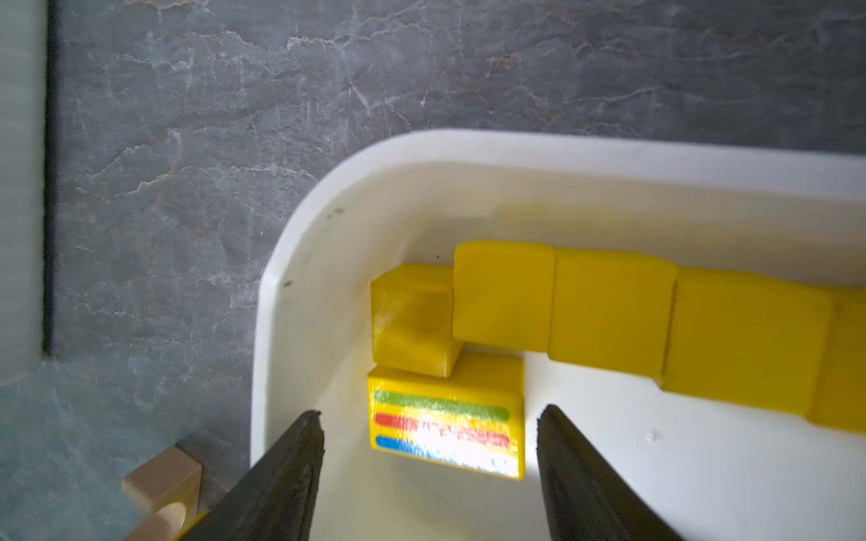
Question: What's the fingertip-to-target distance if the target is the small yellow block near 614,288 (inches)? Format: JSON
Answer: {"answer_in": 3}

